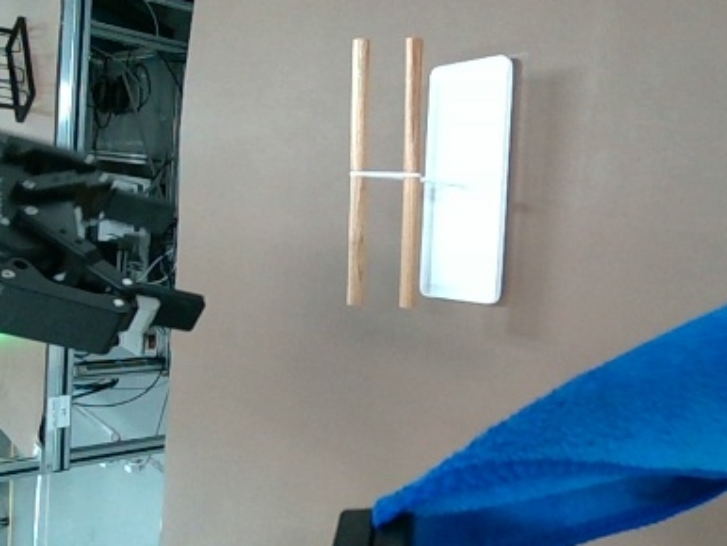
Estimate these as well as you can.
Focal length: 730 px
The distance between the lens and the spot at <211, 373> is 118.1 centimeters.
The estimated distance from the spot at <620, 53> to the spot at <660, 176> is 11.5 centimeters.
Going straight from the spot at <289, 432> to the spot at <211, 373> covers 22.9 centimeters.
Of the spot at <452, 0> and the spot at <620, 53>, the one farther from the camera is the spot at <452, 0>.
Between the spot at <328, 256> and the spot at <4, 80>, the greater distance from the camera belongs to the spot at <4, 80>.
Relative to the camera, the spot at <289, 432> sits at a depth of 100.8 centimeters.
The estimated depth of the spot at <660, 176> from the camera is 58.8 centimeters.
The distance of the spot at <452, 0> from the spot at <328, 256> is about 34.6 centimeters.
